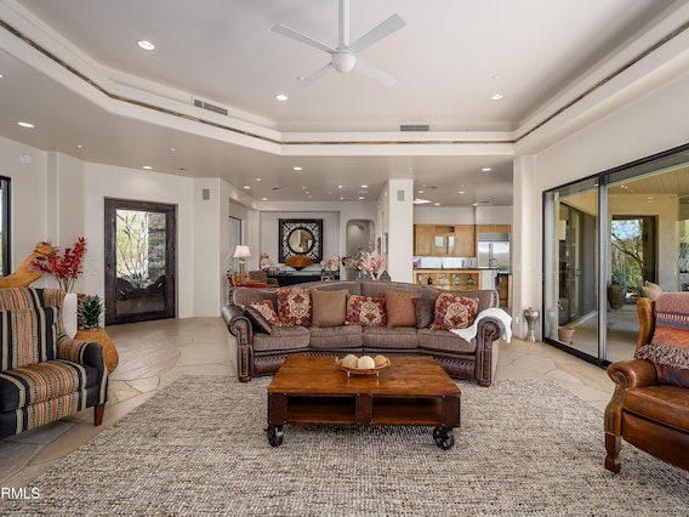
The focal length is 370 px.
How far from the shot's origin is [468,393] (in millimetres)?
3504

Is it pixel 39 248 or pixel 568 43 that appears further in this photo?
pixel 39 248

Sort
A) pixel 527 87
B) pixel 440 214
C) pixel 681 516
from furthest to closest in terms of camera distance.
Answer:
pixel 440 214 > pixel 527 87 > pixel 681 516

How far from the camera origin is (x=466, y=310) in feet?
13.5

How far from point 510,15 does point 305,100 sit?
2.64 m

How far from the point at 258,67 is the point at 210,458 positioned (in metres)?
3.78

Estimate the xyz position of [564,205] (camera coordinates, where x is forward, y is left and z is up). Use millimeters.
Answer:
(5388, -3208, 769)

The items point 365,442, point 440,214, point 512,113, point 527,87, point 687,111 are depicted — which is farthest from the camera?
point 440,214

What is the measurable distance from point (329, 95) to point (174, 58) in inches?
71.9

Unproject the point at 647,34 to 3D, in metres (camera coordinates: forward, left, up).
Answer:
(3.21, -2.62, 1.94)

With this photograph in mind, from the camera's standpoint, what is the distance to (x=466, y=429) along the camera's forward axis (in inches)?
109

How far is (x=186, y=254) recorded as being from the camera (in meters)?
7.60

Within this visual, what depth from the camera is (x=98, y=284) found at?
6.58m

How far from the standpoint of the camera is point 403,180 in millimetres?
7513

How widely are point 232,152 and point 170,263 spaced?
3.09m

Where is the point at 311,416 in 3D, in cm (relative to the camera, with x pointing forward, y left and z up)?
(249, 23, -107)

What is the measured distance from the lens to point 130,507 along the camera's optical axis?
1876mm

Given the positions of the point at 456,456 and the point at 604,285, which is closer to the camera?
the point at 456,456

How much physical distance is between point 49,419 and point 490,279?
34.2 ft

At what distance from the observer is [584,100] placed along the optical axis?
4.07 meters

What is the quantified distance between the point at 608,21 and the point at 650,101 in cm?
97

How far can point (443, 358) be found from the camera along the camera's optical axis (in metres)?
3.91

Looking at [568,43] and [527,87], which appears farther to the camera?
[527,87]
